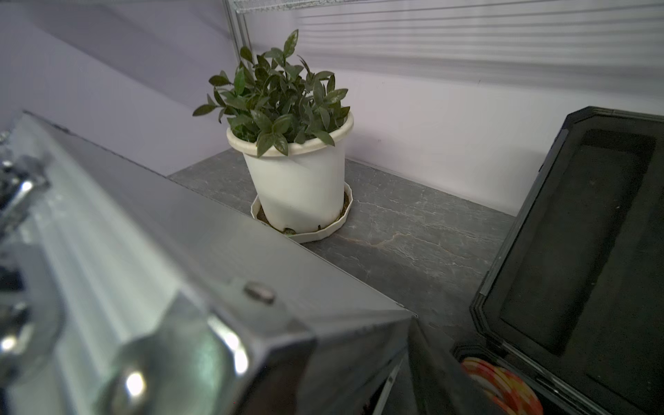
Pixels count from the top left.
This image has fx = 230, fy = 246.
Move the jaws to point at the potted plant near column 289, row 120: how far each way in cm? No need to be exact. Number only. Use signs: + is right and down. -5, -5
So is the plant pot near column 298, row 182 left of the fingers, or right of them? left
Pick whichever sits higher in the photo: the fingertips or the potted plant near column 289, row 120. the potted plant near column 289, row 120
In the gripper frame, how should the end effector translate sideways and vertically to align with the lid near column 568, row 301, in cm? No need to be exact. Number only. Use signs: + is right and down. 17, 5
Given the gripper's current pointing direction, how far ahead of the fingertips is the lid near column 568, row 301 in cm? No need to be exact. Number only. 6
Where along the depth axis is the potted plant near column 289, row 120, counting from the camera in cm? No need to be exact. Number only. 24
